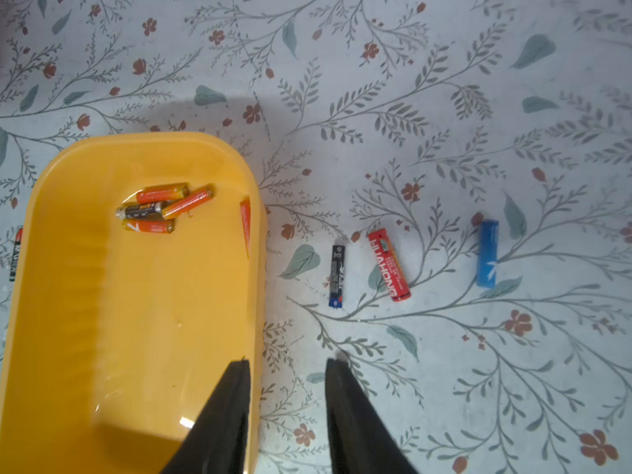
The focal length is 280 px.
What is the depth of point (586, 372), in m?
0.18
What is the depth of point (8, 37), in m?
0.31
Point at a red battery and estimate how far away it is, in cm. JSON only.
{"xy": [390, 269], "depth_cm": 19.3}
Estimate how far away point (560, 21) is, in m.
0.21
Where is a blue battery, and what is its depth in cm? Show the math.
Pixel: (489, 226)
Opposite edges: (485, 287), (490, 220)
Span in pixels = sqrt((490 - 485)**2 + (287 - 220)**2) = 67 px
Physical span ~ 4.3 cm
Depth = focal length * physical span / span in pixels = 280 * 4.3 / 67 = 18.0 cm
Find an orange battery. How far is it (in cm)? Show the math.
Pixel: (203, 195)
Opposite edges: (162, 216), (212, 190)
Span in pixels = sqrt((212 - 162)**2 + (216 - 190)**2) = 56 px
Physical span ~ 4.6 cm
Depth = focal length * physical span / span in pixels = 280 * 4.6 / 56 = 23.0 cm
